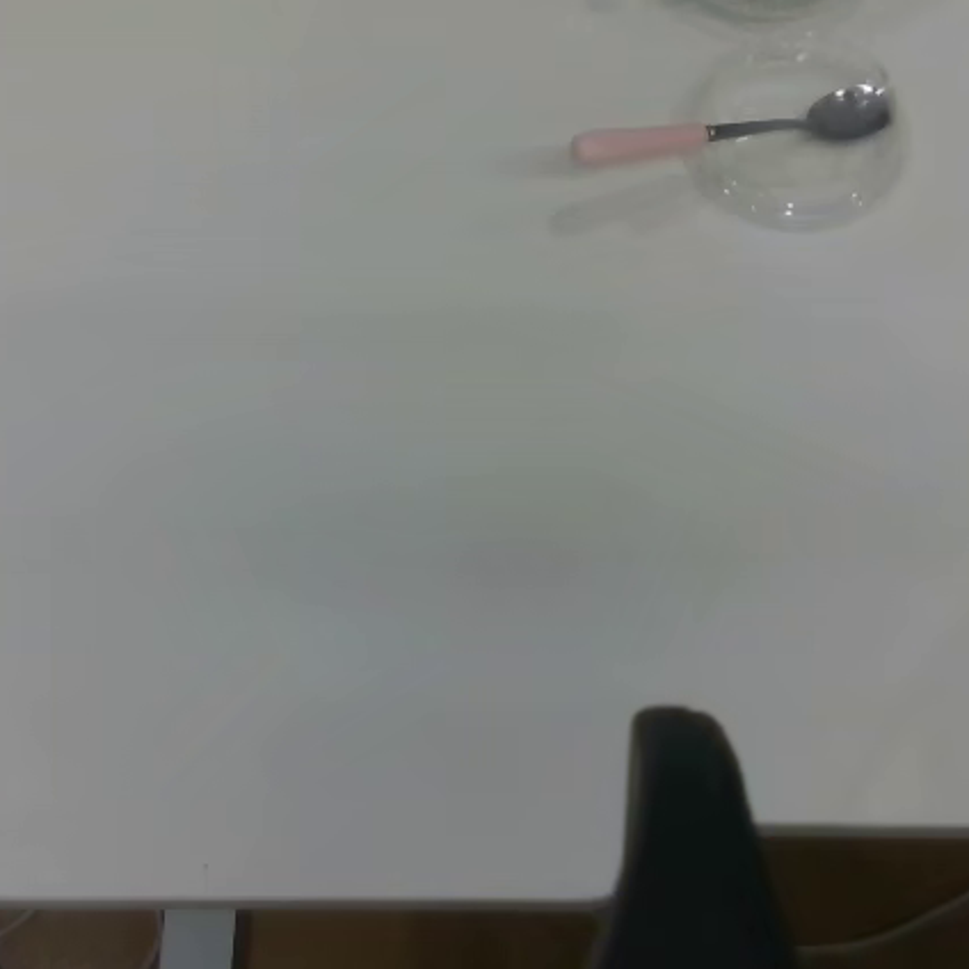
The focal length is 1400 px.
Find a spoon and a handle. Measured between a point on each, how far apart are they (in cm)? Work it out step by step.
Spoon: at (849, 115), depth ≈ 56.9 cm
Handle: at (611, 145), depth ≈ 56.4 cm
Offset across the image ≈ 9.7 cm
Depth offset = 56.9 - 56.4 = 0.5 cm
Distance = sqrt(offset across the image^2 + depth offset^2) = sqrt(9.7^2 + 0.5^2) = 9.7 cm
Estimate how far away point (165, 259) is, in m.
0.549
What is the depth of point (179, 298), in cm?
54.1
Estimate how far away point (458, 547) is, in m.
0.495
